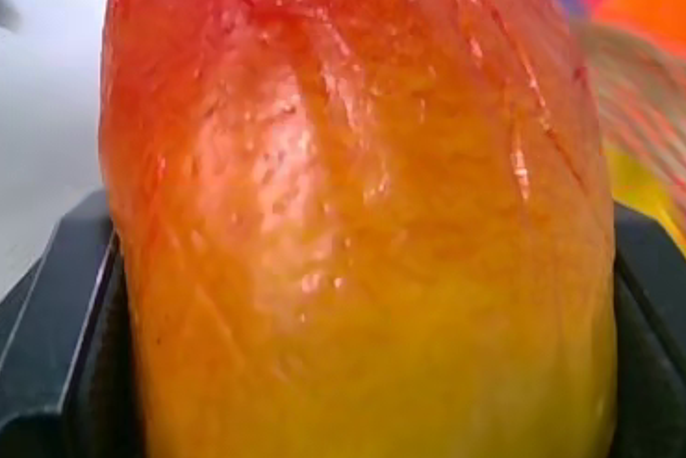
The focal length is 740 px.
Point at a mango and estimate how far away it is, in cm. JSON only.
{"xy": [356, 212], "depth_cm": 5.7}
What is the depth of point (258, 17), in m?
0.06
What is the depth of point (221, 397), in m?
0.06
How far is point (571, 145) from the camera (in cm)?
6.3
